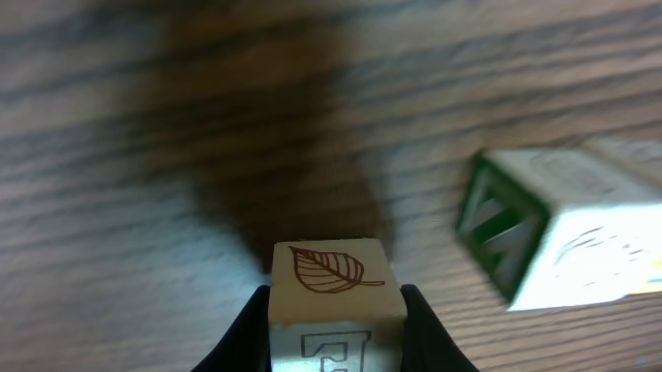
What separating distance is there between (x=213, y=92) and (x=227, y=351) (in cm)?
5.3

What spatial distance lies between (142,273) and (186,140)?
0.144 feet

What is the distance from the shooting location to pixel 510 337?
0.457 feet

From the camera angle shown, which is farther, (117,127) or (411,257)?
(411,257)

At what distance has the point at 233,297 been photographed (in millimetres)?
104

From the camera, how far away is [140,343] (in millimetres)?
108

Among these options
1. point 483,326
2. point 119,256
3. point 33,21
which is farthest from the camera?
point 483,326

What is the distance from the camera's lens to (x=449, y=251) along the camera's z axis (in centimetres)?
10.9

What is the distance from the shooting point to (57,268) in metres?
0.09

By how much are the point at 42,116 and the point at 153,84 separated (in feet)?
0.08

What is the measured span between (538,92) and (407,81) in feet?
0.12

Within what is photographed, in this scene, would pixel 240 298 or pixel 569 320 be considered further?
pixel 569 320

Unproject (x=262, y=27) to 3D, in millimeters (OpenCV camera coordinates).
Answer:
(-14, -33, 69)

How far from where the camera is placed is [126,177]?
8.0cm

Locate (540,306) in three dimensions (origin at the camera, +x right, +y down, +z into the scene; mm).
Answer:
(50, 29, 80)

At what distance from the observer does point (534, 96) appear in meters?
0.09

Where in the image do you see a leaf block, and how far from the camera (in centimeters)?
[329,271], 8.4 centimeters

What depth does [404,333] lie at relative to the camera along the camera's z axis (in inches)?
2.68
